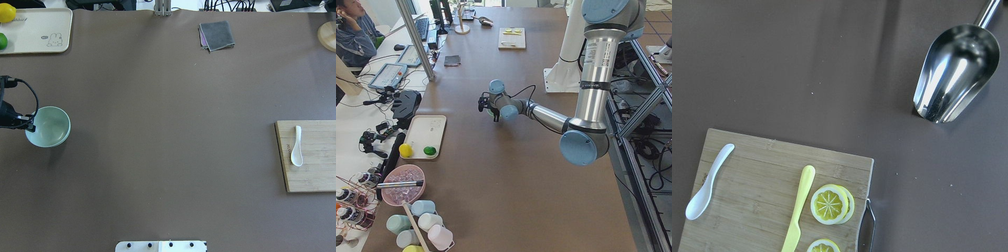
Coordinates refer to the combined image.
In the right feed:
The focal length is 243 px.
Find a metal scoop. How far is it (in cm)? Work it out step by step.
Position in the image: (953, 74)
Edge pixels: (936, 38), (987, 81)
Apparent size = √((987 - 936)² + (81 - 38)²) = 67 px
Physical size ≈ 9.7 cm
Depth = focal length · physical size / apparent size = 243 · 9.7 / 67 = 35.2 cm
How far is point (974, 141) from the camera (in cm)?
36.9
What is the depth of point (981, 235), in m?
0.35
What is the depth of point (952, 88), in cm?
36.6
